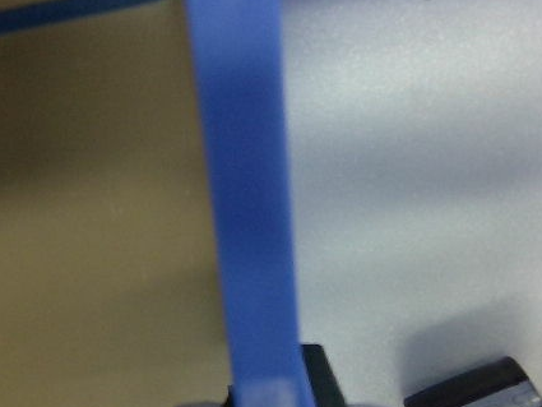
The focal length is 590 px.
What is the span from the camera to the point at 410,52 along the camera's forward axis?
22.1 cm

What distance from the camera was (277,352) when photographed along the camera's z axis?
10.9 centimetres

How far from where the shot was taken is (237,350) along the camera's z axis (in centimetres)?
10.8

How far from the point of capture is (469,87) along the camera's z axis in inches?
9.04

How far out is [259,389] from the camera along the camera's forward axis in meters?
0.109

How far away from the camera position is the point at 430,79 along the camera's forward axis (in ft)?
0.741

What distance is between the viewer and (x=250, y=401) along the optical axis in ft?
0.357

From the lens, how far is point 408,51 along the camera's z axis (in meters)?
0.220

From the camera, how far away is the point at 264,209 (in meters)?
0.099
